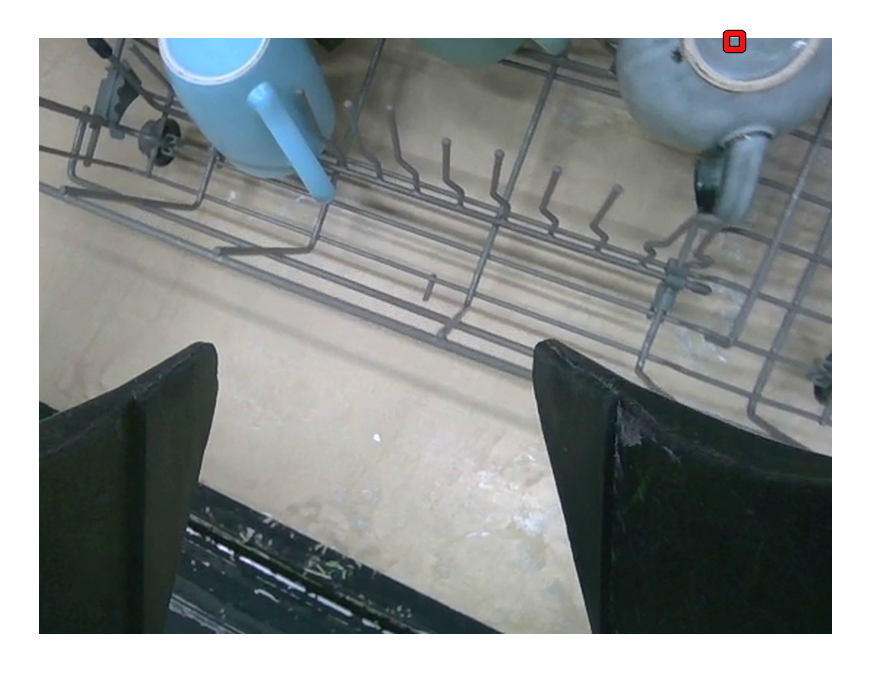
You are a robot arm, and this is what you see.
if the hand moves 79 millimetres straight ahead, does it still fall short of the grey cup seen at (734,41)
yep

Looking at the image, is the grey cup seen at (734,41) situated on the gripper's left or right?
right

